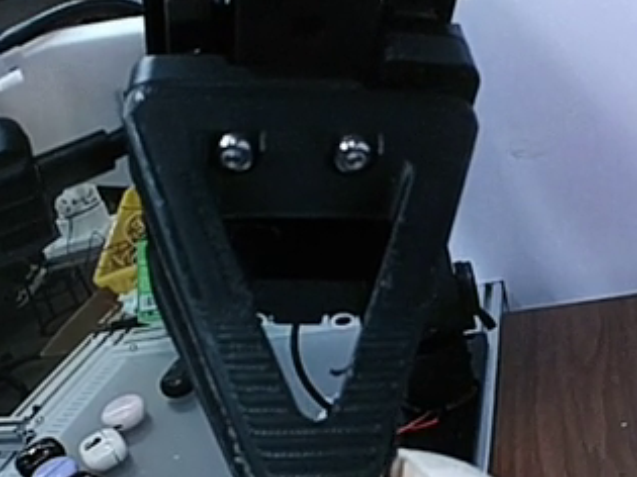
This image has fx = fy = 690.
the depth at point <118, 83> (cm)? Approximately 14.9 cm
Check if point <512, 17> is closer to camera than point <267, 425>. Answer yes or no. No
Find the depth of point <496, 23>. Give it in cm. Approximately 62.7 cm
Is point <437, 281> nearer the camera than point <516, 421>, or is it the reverse? Point <437, 281>
More than 5 cm between the camera and point <375, 324>? Answer yes or no. Yes
